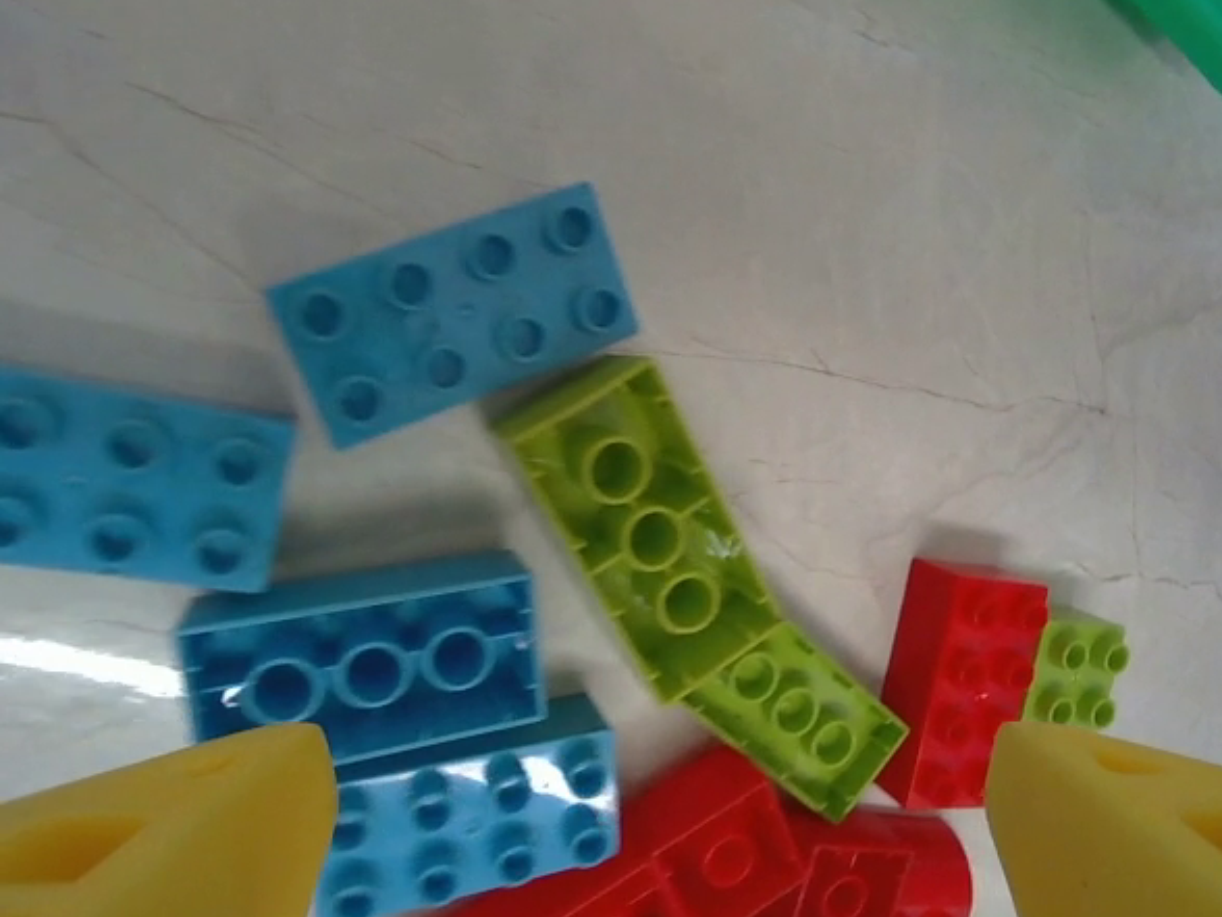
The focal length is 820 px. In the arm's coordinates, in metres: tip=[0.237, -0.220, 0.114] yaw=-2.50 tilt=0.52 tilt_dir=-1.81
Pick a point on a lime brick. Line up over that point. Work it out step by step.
Lime brick: at (1083, 651)
Going straight down, the gripper lands at: (503, 589)
Gap right in the image ~ 0.157 m
Gap up in the image ~ -0.036 m
Image right, in the arm's axes = (cos(yaw), sin(yaw)) = (cos(-2.50), sin(-2.50)) = (-0.801, -0.598)
Image up, in the arm's axes = (-sin(yaw), cos(yaw)) = (0.598, -0.801)
Move = gap right * image right + gap up * image up = 0.157 * (-0.801, -0.598) + (-0.036) * (0.598, -0.801) = (-0.147, -0.065) m
New position = tip + move = (0.237, -0.220) + (-0.147, -0.065) = (0.090, -0.285) m
Distance to move = sqrt((-0.147)**2 + (-0.065)**2) = 0.161 m
Lined up to begin with (within 0.02 m)? 0.161 >= 0.02, so no
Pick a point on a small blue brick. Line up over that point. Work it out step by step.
Small blue brick: at (136, 485)
Going straight down, the gripper lands at: (503, 589)
Gap right in the image ~ -0.061 m
Gap up in the image ~ 0.025 m
Image right, in the arm's axes = (cos(yaw), sin(yaw)) = (cos(-2.50), sin(-2.50)) = (-0.801, -0.598)
Image up, in the arm's axes = (-sin(yaw), cos(yaw)) = (0.598, -0.801)
Move = gap right * image right + gap up * image up = -0.061 * (-0.801, -0.598) + 0.025 * (0.598, -0.801) = (0.064, 0.016) m
New position = tip + move = (0.237, -0.220) + (0.064, 0.016) = (0.301, -0.204) m
Distance to move = sqrt(0.064**2 + 0.016**2) = 0.066 m
Lined up to begin with (within 0.02 m)? 0.066 >= 0.02, so no
